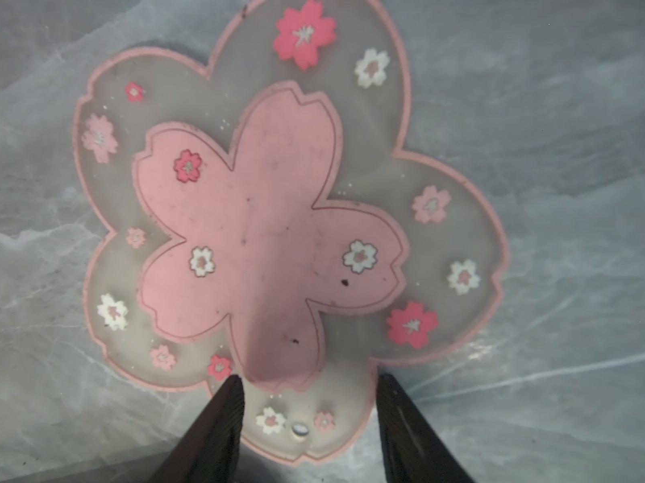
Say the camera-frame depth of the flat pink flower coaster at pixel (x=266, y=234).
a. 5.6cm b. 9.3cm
b. 9.3cm
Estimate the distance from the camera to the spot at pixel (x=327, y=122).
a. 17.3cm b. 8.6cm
b. 8.6cm
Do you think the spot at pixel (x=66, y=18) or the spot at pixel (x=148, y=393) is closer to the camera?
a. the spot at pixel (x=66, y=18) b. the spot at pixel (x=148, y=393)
a. the spot at pixel (x=66, y=18)
